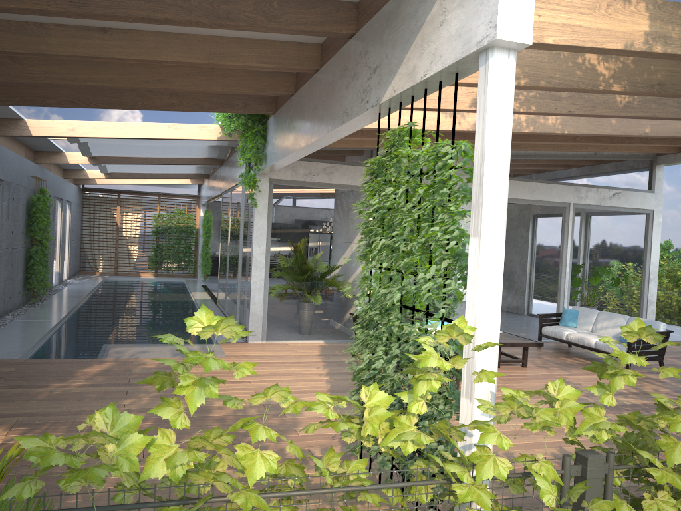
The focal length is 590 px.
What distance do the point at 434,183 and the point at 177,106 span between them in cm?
530

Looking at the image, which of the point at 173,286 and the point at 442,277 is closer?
the point at 442,277

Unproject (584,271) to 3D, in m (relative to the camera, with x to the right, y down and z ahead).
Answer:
(4.70, 0.30, 11.36)

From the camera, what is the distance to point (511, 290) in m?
10.9

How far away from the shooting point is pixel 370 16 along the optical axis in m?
4.50

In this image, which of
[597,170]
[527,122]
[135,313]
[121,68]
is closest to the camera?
[121,68]

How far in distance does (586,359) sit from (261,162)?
19.8 feet

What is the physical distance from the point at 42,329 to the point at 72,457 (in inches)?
363

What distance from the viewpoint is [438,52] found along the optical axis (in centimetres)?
330

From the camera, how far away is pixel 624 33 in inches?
169

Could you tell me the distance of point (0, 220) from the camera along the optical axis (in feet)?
34.3

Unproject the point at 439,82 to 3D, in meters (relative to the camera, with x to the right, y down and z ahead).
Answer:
(0.59, -1.03, 3.49)

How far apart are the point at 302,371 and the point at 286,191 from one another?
321 centimetres

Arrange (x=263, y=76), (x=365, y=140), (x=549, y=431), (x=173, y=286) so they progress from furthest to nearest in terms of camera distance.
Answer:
(x=173, y=286)
(x=365, y=140)
(x=263, y=76)
(x=549, y=431)

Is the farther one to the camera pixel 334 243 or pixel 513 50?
pixel 334 243

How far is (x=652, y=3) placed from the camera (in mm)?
4346

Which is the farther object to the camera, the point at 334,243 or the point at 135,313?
the point at 135,313

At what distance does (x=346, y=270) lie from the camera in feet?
32.6

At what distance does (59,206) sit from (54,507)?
586 inches

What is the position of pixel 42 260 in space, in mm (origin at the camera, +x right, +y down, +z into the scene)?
(-6456, 108, 12765)

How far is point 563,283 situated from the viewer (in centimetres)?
1119

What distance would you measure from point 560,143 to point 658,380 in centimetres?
387

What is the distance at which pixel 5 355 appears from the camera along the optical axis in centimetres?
774
